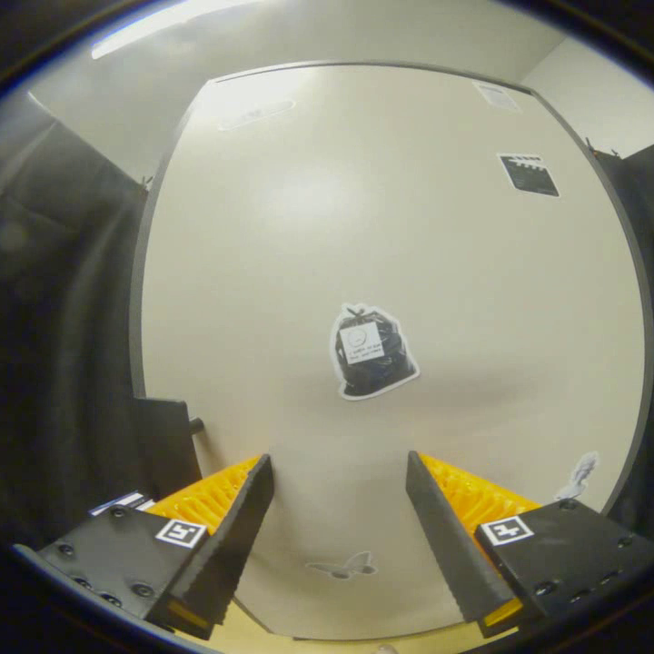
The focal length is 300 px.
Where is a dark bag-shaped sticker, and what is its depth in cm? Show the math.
Position in the image: (375, 366)
Edge pixels: (334, 360), (402, 333)
Size in pixels = √((402 - 334)² + (360 - 333)²) = 73 px
Actual size ≈ 3.8 cm
Distance = focal length × actual size / size in pixels = 300 × 3.8 / 73 = 15.6 cm
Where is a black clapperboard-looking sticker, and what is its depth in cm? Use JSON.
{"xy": [525, 166], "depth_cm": 15.5}
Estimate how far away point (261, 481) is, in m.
0.13
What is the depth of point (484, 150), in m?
0.16
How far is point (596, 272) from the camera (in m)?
0.14
